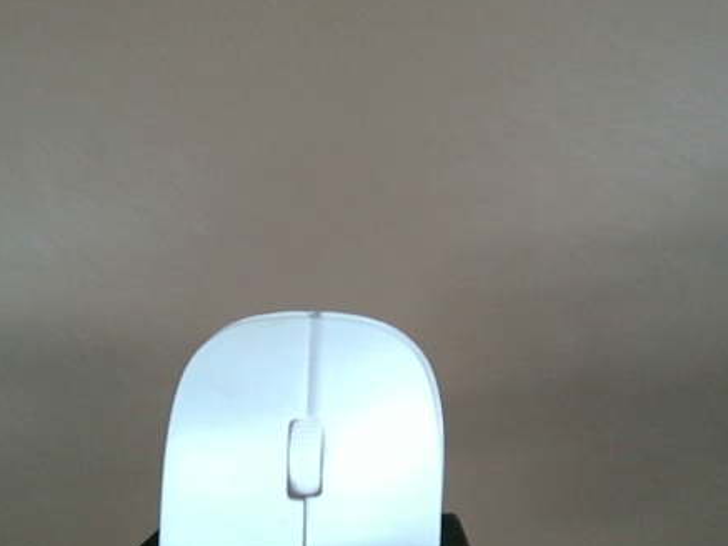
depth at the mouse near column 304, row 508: 11.8 centimetres.
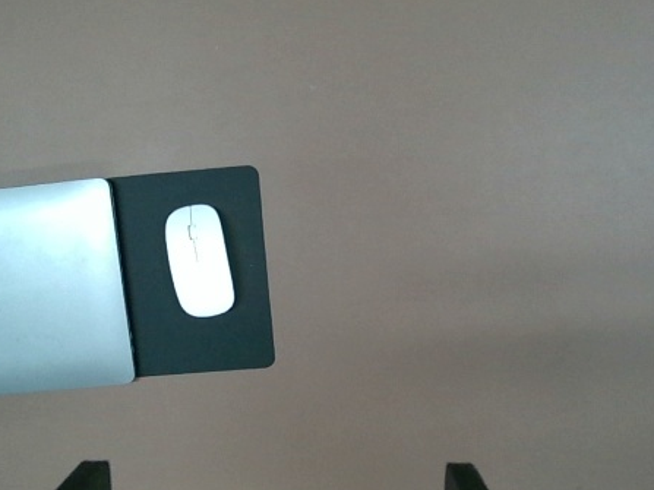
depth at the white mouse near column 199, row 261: 56.6 centimetres.
